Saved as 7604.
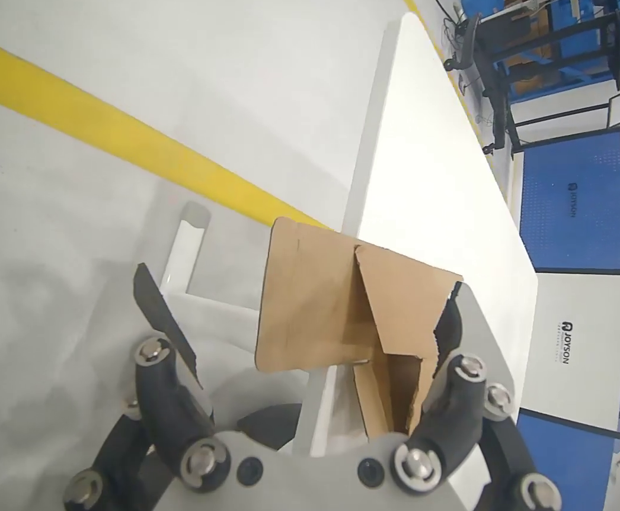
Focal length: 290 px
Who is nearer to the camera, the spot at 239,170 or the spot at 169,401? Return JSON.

{"result": "spot at 169,401"}

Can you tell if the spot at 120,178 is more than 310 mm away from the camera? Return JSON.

{"result": true}

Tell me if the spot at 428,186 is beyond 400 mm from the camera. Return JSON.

{"result": false}

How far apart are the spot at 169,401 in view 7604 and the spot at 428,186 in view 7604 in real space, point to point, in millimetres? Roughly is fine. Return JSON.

{"result_mm": 253}

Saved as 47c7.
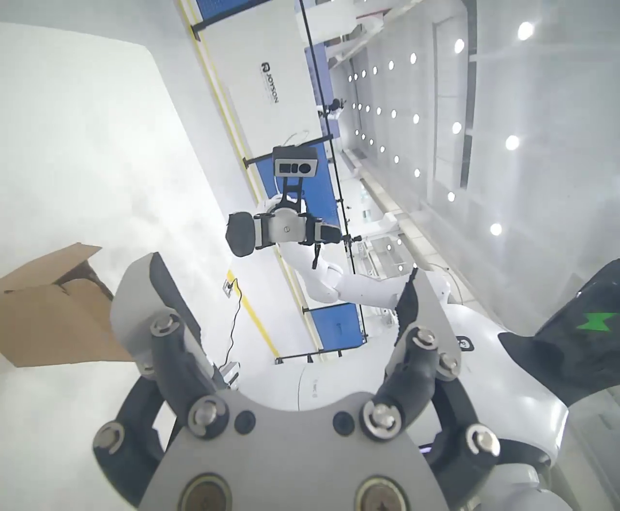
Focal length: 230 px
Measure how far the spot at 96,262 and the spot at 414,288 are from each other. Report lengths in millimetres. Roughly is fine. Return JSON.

{"result_mm": 399}

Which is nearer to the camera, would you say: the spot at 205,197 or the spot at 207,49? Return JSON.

{"result": "spot at 205,197"}

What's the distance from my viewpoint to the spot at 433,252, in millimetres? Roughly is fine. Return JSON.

{"result_mm": 5828}

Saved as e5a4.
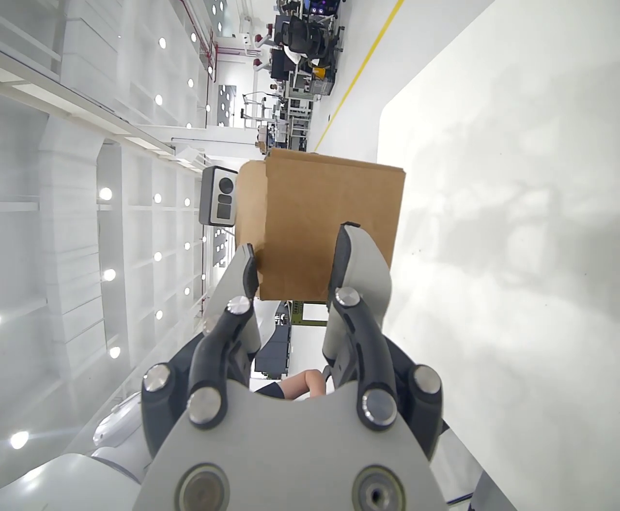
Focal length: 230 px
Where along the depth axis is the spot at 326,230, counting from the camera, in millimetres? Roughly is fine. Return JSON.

{"result_mm": 132}

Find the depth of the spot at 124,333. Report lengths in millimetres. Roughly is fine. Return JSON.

{"result_mm": 3956}

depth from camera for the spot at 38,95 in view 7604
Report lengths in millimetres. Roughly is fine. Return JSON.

{"result_mm": 508}

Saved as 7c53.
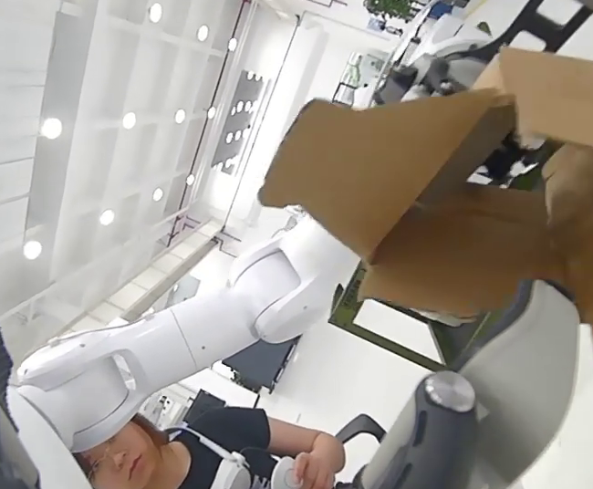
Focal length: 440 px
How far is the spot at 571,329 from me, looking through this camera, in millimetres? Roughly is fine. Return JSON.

{"result_mm": 84}

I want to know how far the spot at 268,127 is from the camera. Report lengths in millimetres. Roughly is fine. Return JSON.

{"result_mm": 5926}

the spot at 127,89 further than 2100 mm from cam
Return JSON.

{"result": true}

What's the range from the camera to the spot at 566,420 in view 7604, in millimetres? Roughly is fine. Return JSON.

{"result_mm": 2326}

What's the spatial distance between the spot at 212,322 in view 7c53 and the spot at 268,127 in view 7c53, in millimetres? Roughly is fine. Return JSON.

{"result_mm": 5662}

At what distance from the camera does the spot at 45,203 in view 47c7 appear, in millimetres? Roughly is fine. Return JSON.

{"result_mm": 262}

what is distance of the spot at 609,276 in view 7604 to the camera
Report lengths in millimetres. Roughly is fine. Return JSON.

{"result_mm": 2424}

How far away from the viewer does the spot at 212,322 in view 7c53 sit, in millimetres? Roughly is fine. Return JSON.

{"result_mm": 528}

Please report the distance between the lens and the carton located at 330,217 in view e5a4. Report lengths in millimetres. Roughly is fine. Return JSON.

{"result_mm": 132}

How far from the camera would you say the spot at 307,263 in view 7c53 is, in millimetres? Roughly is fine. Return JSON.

{"result_mm": 520}

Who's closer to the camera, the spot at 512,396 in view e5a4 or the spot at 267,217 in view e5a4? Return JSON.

{"result": "spot at 267,217 in view e5a4"}

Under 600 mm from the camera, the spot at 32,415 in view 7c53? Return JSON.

{"result": true}

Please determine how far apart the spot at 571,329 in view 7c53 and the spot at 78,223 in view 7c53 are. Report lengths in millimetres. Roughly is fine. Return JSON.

{"result_mm": 5490}

